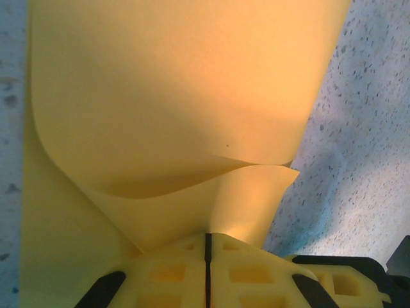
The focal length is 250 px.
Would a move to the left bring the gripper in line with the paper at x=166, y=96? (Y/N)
Y
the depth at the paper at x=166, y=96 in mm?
64 millimeters
